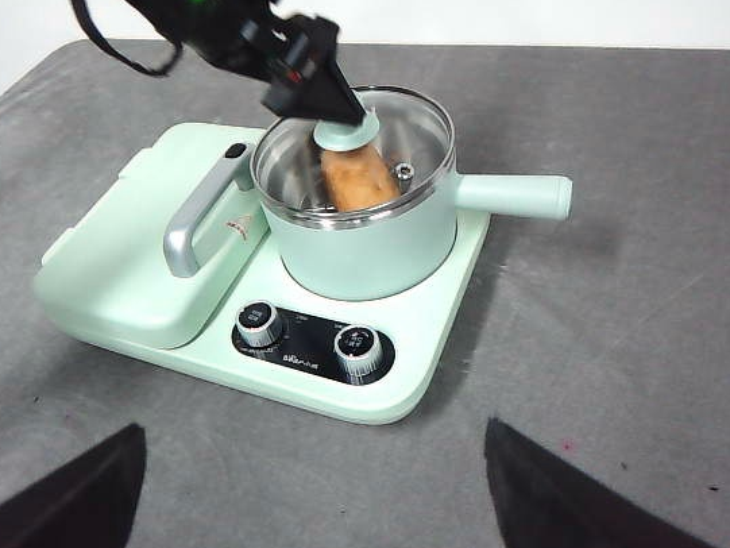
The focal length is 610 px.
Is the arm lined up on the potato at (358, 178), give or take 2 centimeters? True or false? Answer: false
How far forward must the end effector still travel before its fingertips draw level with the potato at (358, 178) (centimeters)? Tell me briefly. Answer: 34.7 centimeters along the approach axis.
